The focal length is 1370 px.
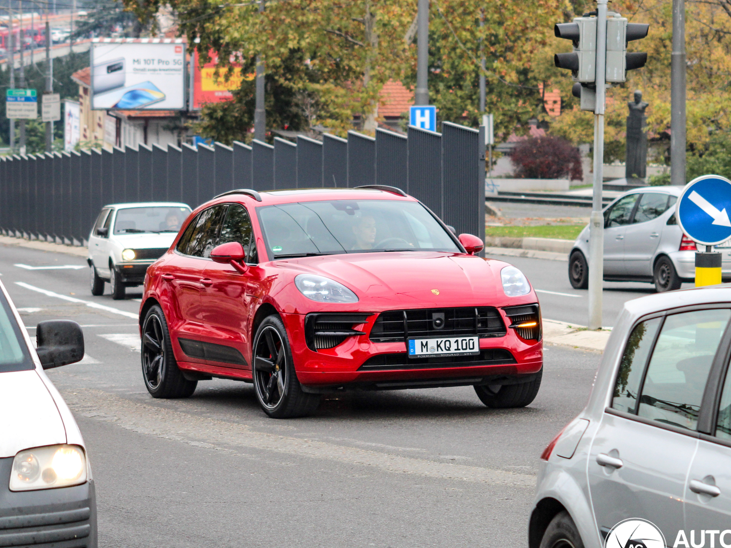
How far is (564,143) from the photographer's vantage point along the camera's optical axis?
71.4 m

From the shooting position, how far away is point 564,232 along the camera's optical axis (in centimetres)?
3530

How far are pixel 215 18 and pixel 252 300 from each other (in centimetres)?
4221

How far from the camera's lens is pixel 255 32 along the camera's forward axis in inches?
1635

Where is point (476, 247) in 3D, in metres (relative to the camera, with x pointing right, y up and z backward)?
(0.85, 0.21, -10.41)

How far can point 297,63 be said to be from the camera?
5152 centimetres

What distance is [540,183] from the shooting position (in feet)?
228

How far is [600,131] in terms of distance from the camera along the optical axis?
565 inches

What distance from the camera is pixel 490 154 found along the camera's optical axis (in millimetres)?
67533

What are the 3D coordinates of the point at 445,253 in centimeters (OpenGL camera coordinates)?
(59, 15, -1013)

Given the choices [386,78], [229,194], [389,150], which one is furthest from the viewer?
[386,78]

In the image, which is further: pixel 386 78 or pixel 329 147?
pixel 386 78

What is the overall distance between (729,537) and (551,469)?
1.03 metres

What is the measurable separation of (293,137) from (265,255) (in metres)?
42.7

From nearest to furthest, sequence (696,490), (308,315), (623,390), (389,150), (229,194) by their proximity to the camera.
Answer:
(696,490), (623,390), (308,315), (229,194), (389,150)

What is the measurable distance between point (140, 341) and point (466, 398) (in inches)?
154

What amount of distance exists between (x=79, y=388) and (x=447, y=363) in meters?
4.01

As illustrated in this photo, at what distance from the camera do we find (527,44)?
1786 inches

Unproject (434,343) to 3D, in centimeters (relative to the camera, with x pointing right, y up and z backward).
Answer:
(46, -47, -921)

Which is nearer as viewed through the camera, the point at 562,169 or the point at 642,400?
the point at 642,400

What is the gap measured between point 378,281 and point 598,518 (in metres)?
5.32

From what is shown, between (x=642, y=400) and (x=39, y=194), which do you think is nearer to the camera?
(x=642, y=400)

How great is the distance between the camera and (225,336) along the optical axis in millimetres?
10289
